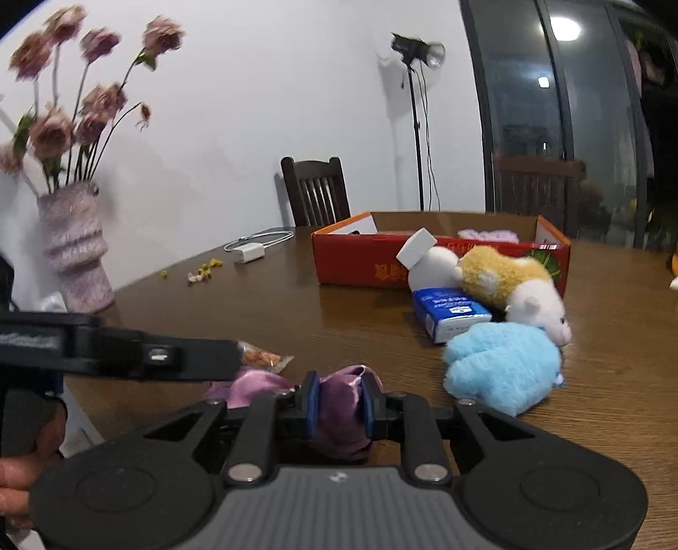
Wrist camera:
Prompt: distance the purple scrunchie near (x=345, y=402) and the red box near (x=360, y=262)
Use inches.
Response: About 11.6 inches

Prompt: Tell me the distance between the camera and the red box near (x=360, y=262). Use inches.
Response: About 16.0 inches

Prompt: How far off is the point at (x=536, y=100) from the blue plush near (x=504, y=366) (inches)?
Response: About 85.9 inches

Prompt: In this picture, how far from the camera is the purple scrunchie near (x=345, y=402) (inches)?
Response: About 4.7 inches

